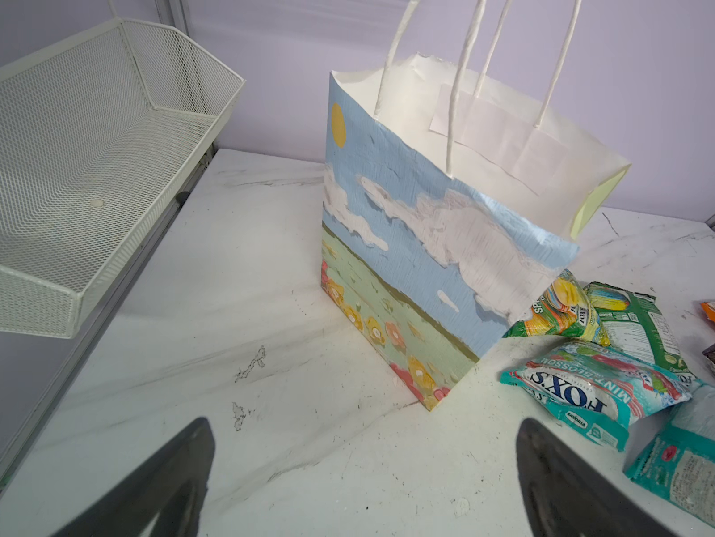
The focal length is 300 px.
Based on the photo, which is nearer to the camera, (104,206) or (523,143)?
(523,143)

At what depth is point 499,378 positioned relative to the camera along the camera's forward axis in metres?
0.38

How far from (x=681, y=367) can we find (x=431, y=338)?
403mm

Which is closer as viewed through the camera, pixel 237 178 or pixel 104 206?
pixel 104 206

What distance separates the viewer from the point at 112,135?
366 mm

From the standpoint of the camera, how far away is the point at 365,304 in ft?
1.17

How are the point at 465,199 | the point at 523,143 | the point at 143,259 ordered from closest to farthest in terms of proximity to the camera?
the point at 465,199
the point at 523,143
the point at 143,259

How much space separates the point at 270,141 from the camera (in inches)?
25.17

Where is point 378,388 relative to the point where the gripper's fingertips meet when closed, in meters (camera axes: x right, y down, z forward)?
(0.023, 0.083, 0.266)

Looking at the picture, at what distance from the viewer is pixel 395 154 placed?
0.20m

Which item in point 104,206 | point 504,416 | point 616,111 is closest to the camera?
point 104,206

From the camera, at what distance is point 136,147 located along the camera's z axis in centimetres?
38.0

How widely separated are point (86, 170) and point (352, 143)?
1.002 feet

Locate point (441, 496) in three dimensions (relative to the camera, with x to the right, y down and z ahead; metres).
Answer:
(0.085, 0.213, 0.302)

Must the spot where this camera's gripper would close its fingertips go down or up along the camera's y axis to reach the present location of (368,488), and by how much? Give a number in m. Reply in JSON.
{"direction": "down", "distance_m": 0.153}

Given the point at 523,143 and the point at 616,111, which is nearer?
the point at 523,143

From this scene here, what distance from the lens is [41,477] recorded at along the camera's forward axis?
0.923 feet

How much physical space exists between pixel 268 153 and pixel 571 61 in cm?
58.9

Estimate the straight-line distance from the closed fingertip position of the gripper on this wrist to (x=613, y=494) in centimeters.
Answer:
6.1

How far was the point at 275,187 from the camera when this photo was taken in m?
0.56

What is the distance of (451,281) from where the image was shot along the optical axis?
0.736ft

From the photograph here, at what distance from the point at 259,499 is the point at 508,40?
0.68 meters

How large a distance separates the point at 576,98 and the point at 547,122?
1.274ft

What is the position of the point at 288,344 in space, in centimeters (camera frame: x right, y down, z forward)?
(-8.5, 8.8, 38.1)

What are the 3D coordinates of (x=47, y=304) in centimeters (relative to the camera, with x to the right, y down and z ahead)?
(-19.2, 2.1, 19.4)

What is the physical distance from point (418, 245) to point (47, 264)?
12.37 inches

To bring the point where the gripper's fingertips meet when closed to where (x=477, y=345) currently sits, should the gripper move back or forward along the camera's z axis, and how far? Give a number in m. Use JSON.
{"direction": "forward", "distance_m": 0.139}
